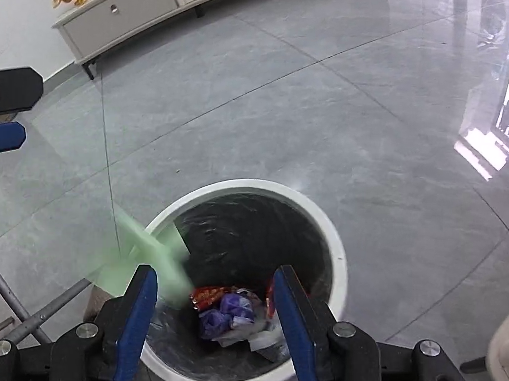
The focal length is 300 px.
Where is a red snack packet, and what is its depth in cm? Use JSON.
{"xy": [205, 296], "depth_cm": 44.5}
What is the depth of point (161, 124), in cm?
99.5
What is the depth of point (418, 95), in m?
0.722
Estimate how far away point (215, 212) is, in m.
0.407
